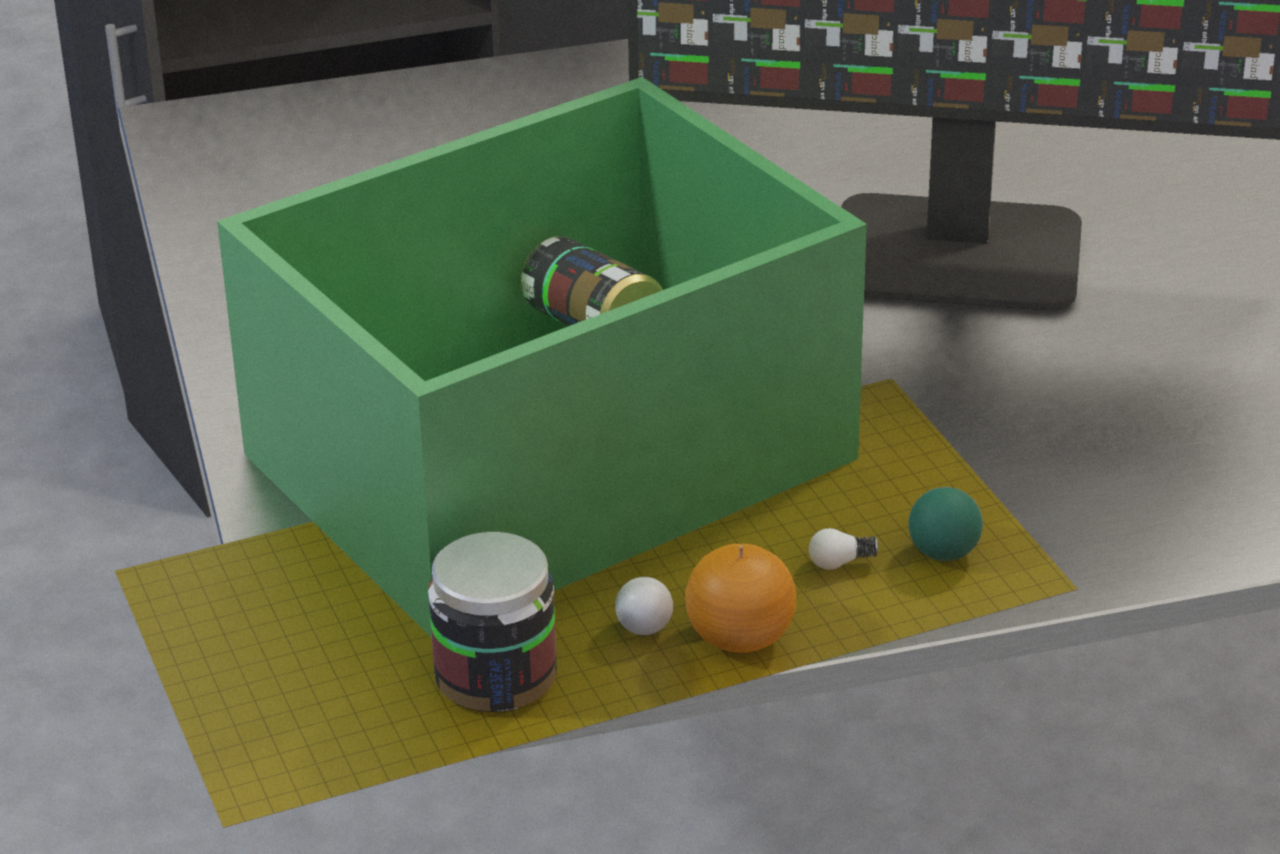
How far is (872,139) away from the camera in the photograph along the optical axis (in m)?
2.721

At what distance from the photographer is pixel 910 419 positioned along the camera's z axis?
2.328 meters

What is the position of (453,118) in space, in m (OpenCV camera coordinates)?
(-0.183, -0.303, 2.768)

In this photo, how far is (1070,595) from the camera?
2132mm

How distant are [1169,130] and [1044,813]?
0.948 meters

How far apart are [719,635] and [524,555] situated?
156 mm

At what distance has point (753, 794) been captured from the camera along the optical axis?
10.258 ft

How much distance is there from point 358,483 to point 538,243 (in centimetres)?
33.8

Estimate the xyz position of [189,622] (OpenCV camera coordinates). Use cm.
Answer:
(-33.9, 14.7, 212.1)

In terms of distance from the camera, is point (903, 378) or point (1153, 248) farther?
point (1153, 248)

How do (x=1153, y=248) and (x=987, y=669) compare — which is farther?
(x=987, y=669)

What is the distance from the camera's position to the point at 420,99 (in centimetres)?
280.2

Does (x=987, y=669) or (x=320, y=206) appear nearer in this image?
(x=320, y=206)

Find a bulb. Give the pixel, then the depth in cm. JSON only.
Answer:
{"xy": [840, 548], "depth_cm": 214.4}

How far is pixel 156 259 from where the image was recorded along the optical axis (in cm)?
255.7

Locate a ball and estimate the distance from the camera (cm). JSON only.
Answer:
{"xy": [644, 606], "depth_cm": 207.3}

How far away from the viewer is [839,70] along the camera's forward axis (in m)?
2.452

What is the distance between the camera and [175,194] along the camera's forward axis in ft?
8.706

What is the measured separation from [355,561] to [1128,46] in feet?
2.608
